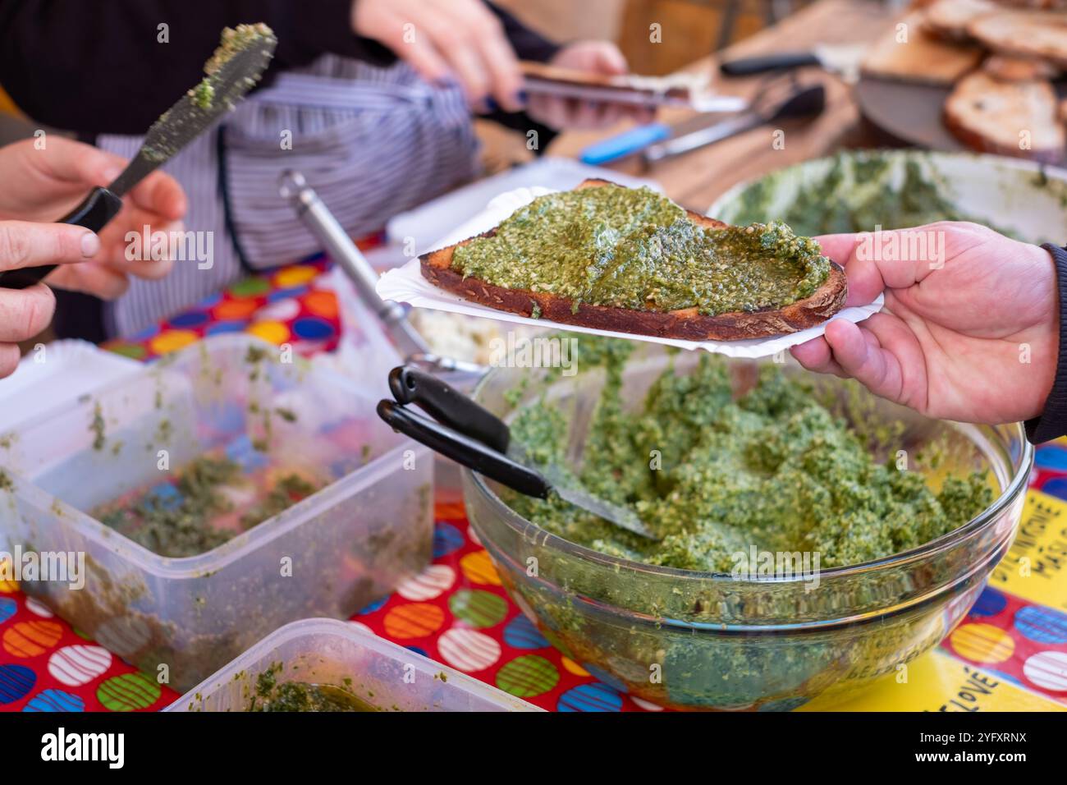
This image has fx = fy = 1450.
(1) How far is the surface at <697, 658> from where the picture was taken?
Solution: 0.64 metres, roughly.
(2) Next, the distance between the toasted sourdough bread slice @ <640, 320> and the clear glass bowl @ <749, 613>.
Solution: 0.13 metres
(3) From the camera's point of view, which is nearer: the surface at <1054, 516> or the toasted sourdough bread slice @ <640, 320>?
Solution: The toasted sourdough bread slice @ <640, 320> is the nearer one.
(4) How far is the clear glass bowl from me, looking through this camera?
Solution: Looks like 0.62 metres.
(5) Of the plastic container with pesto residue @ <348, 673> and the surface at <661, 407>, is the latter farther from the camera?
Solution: Yes.
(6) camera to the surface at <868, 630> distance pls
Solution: Looks like 0.63 metres.
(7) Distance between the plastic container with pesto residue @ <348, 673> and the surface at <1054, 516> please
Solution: Just about 0.40 metres.
